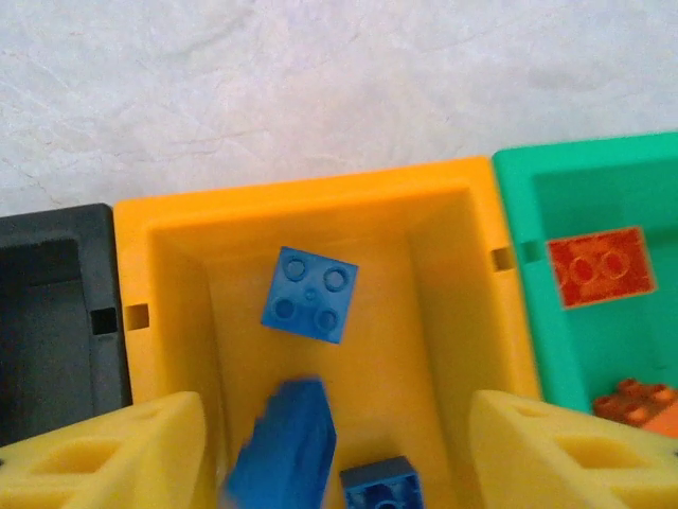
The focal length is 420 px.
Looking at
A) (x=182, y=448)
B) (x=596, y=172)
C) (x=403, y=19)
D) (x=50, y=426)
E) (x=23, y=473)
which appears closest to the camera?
(x=23, y=473)

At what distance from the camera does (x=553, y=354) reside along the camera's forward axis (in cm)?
12.8

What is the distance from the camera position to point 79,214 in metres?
0.121

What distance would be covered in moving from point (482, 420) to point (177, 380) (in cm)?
8.8

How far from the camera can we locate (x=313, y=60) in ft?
0.713

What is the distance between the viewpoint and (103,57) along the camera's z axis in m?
0.207

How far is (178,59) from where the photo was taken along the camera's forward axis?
0.211m

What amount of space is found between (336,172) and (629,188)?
12.7cm

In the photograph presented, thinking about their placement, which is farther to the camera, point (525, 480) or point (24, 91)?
point (24, 91)

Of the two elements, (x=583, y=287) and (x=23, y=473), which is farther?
(x=583, y=287)

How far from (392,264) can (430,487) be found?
0.348 ft

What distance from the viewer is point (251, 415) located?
190 mm

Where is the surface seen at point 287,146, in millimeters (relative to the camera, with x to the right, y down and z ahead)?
(-23, -55, 211)

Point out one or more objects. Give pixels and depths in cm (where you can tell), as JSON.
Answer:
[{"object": "blurred blue brick", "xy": [284, 451]}, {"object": "yellow-orange bin", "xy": [456, 186], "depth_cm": 13.3}]

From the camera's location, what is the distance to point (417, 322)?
0.202m

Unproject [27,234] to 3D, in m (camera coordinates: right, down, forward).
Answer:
(-0.089, -0.006, 0.120)

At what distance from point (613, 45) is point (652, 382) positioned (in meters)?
0.187

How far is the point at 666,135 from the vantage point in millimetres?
143
